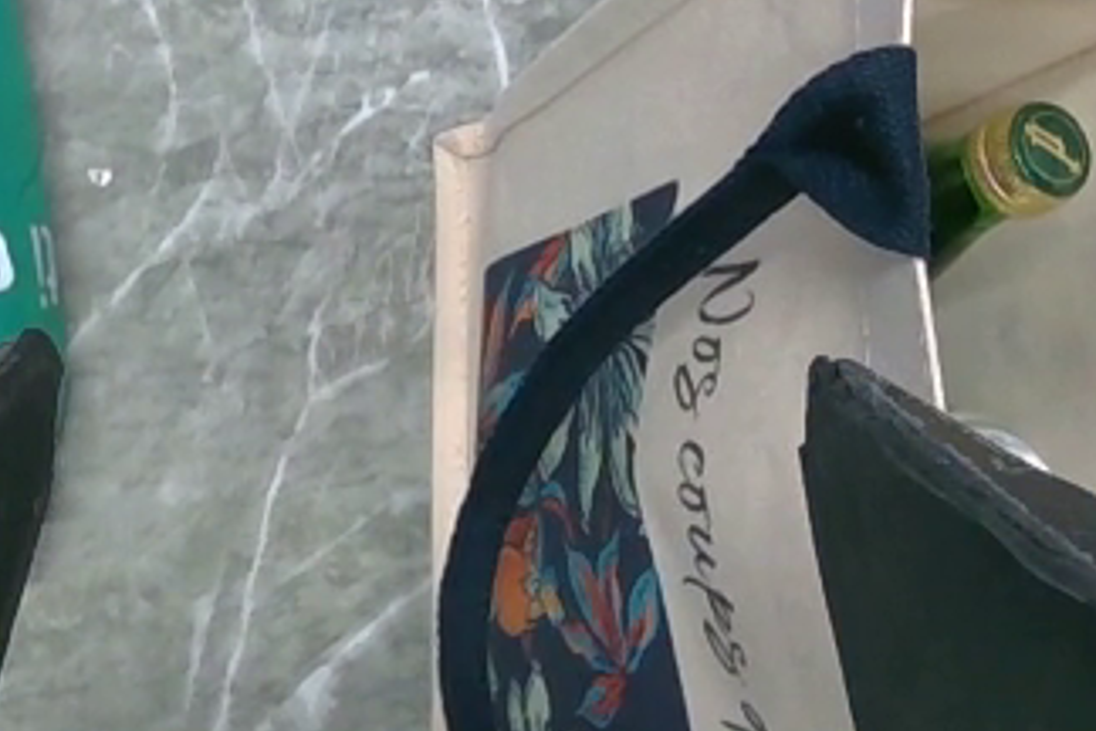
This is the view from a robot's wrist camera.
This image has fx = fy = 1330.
Input: Sliding the green-and-gold cap seen at (x=1030, y=160) straight sideways out of the frame, which way is the shorter trip, right or left?
[A] right
[B] left
Output: [A]
Input: To centre the green-and-gold cap seen at (x=1030, y=160) in a zoomed-in view, which direction should the view window pan, left or right?
[A] right
[B] left
Output: [A]
